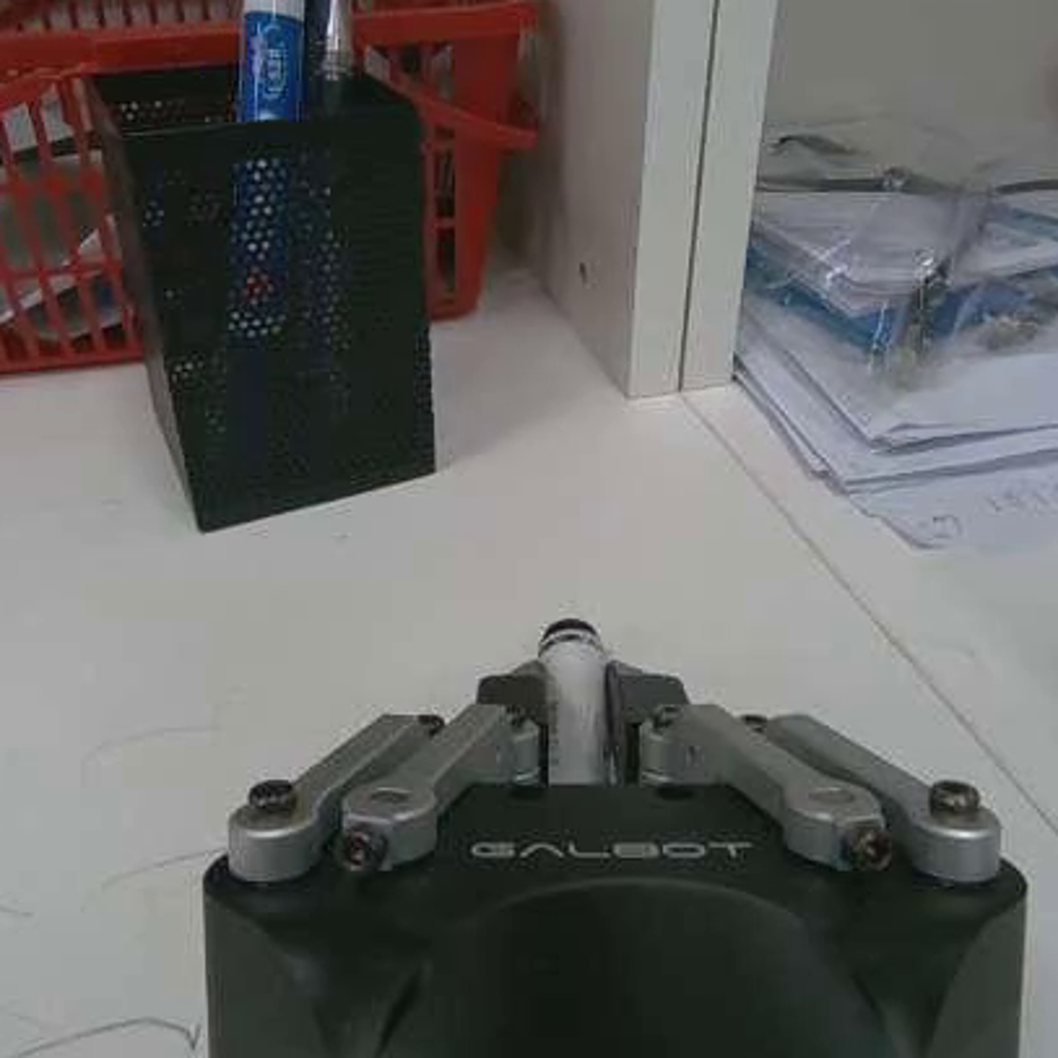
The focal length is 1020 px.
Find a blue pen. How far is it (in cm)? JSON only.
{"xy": [274, 40], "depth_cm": 27.3}
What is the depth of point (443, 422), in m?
0.33
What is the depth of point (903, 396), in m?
0.32
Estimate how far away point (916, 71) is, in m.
0.58
